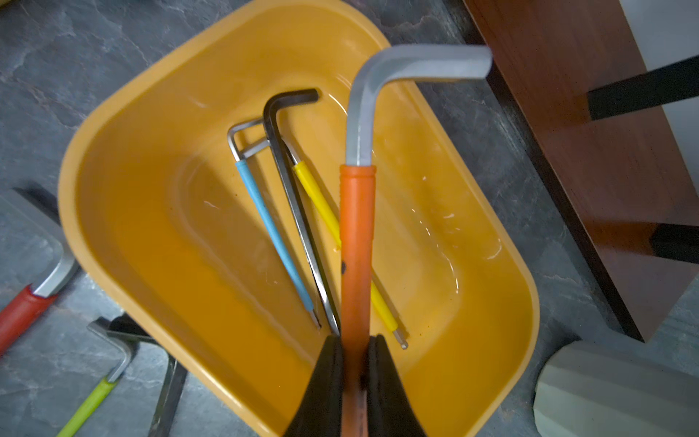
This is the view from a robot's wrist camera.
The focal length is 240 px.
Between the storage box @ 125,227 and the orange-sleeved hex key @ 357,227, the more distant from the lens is the storage box.
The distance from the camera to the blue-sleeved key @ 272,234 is 6.6 inches.
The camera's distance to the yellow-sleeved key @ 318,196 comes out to 6.9 inches.
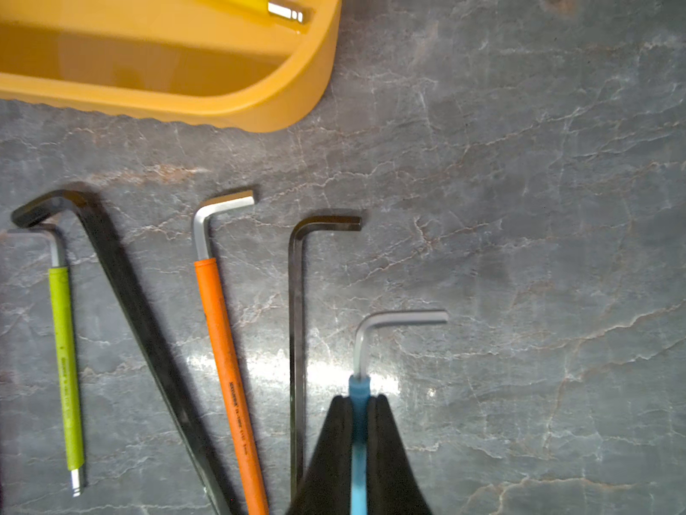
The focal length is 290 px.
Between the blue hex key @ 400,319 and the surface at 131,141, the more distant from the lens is the surface at 131,141.
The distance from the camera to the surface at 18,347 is 7.7 inches.
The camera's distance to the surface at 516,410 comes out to 7.0 inches.
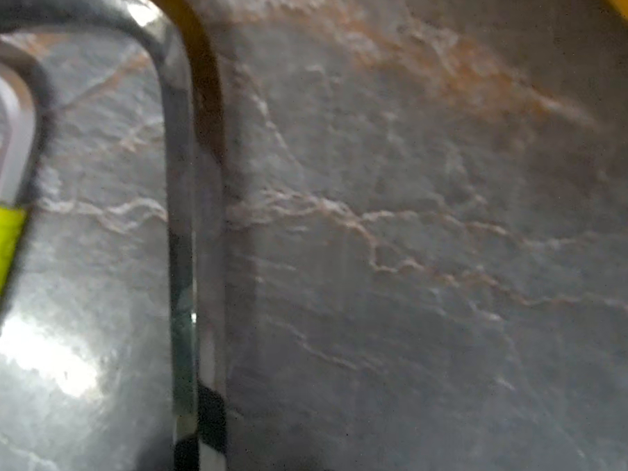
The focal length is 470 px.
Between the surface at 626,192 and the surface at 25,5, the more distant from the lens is the surface at 626,192.
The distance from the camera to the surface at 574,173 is 3.9 inches.
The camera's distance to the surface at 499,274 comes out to 3.9 inches.
